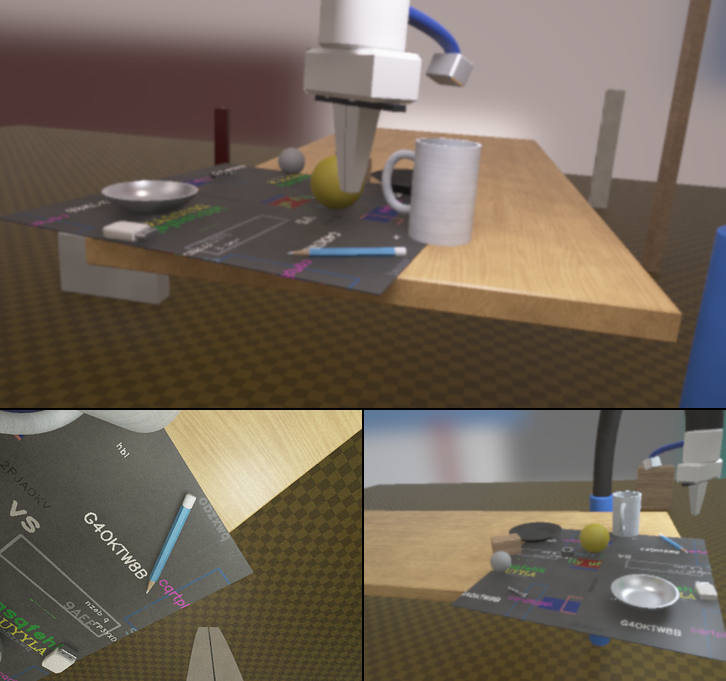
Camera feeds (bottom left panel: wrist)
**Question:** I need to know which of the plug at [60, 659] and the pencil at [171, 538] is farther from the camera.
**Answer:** the plug

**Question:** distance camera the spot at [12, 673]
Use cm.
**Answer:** 27.9 centimeters

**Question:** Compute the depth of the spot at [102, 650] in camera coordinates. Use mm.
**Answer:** 1247 millimeters

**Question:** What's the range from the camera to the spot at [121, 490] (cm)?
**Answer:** 16.0 centimeters

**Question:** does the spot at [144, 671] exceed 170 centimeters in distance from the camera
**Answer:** no

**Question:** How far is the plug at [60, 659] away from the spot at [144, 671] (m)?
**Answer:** 1.294 meters

